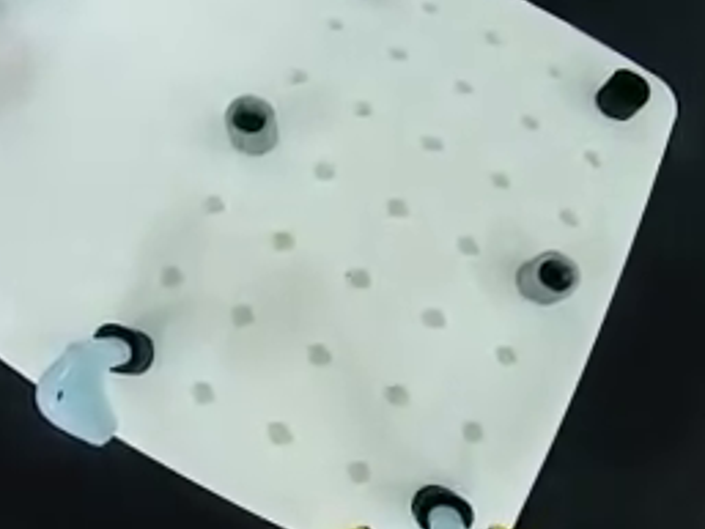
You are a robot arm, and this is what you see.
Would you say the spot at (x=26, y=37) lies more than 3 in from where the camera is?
yes
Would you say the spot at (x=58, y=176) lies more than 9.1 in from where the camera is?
no
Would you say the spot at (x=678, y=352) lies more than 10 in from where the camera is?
no
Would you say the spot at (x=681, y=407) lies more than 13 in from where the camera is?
no
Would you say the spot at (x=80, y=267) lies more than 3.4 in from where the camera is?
yes
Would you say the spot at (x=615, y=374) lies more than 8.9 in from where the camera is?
no
